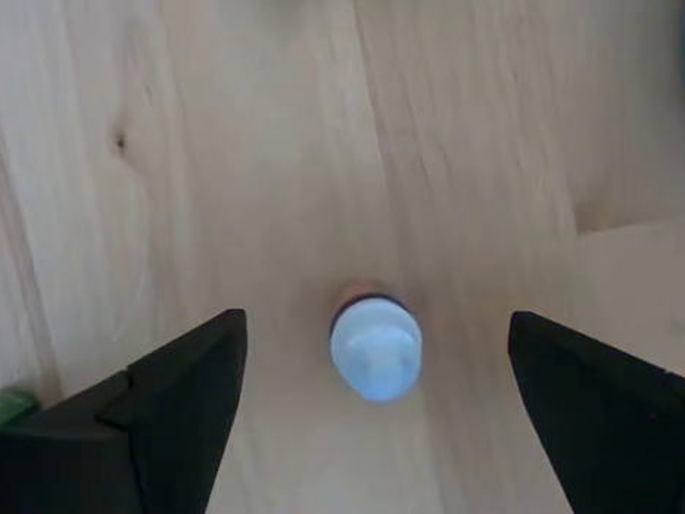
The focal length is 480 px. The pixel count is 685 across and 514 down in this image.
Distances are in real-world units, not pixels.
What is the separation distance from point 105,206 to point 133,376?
0.065 meters

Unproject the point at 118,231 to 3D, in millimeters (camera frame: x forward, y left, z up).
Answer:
(122, 58, 6)

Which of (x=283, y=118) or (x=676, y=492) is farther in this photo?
(x=283, y=118)

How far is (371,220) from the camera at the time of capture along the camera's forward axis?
0.123 m

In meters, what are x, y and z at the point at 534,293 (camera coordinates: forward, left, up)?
(0.125, -0.050, -0.010)

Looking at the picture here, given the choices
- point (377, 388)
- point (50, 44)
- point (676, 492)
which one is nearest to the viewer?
point (676, 492)

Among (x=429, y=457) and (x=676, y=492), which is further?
(x=429, y=457)

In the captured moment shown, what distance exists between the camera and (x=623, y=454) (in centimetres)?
7.1

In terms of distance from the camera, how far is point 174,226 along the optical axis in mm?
122

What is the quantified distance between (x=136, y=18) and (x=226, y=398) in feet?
0.313

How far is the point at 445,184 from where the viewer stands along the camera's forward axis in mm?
123

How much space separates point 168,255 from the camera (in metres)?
0.123

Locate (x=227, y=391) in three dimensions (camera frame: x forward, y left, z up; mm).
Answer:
(93, 22, -26)

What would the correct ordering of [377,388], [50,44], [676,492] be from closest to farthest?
[676,492], [377,388], [50,44]

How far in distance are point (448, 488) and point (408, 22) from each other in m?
0.122

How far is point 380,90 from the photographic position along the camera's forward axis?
121mm

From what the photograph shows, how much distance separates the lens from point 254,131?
121 millimetres

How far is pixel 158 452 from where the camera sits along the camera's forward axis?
0.216 ft

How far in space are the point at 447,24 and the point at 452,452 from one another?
111 mm

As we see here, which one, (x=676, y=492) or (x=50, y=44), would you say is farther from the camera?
(x=50, y=44)

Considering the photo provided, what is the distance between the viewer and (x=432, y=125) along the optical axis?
12.2 centimetres

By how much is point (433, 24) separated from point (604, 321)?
8.9 centimetres

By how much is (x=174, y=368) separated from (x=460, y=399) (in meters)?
0.080
